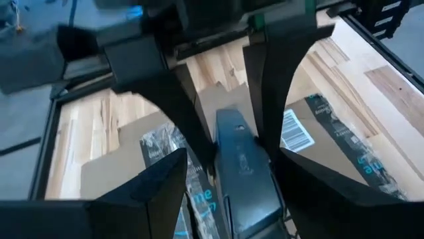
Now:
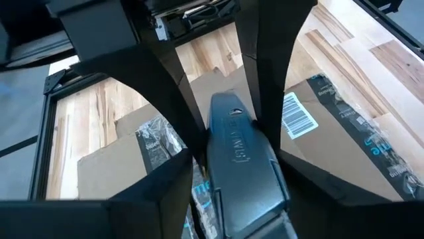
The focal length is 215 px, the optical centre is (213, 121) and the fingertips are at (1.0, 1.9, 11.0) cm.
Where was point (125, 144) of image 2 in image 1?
[128, 151]
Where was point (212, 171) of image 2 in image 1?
[219, 180]
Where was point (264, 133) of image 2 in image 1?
[265, 149]
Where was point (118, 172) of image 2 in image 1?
[120, 178]
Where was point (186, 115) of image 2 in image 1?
[197, 129]
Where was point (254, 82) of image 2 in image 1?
[258, 104]
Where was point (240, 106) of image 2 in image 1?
[243, 123]
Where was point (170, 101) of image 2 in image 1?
[185, 117]
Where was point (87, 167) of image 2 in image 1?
[90, 172]
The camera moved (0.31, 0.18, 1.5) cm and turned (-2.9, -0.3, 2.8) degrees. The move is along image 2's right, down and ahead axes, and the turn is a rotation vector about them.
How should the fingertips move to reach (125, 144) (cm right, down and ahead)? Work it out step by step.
Match in image 1: (128, 151)
Lens distortion: small
Without the rotation = (128, 151) rotated by (2.9, 0.3, -2.8) degrees = (131, 144)
Parallax in x = 131 - 125 = 6 px, too small to triangulate
Depth ~ 28.6 cm
Right of the camera = (x - centre x) * depth / focal length = (125 - 213) * 28.6 / 215 = -11.7 cm
Down from the camera = (y - centre y) * depth / focal length = (144 - 121) * 28.6 / 215 = 3.1 cm
Offset = (right, down, depth) - fingertips = (-11.7, 3.1, 28.6) - (1.0, 1.9, 11.0) = (-12.7, 1.2, 17.6) cm
Between the fingers? no
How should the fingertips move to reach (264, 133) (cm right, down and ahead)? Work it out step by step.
Match in image 1: (265, 149)
Lens distortion: small
Without the rotation = (265, 149) rotated by (2.9, 0.3, -2.8) degrees = (267, 135)
Parallax in x = 267 - 264 = 3 px, too small to triangulate
Depth ~ 10.6 cm
Right of the camera = (x - centre x) * depth / focal length = (264 - 213) * 10.6 / 215 = 2.5 cm
Down from the camera = (y - centre y) * depth / focal length = (133 - 121) * 10.6 / 215 = 0.6 cm
Offset = (right, down, depth) - fingertips = (2.5, 0.6, 10.6) - (1.0, 1.9, 11.0) = (1.5, -1.3, -0.4) cm
Between the fingers? maybe
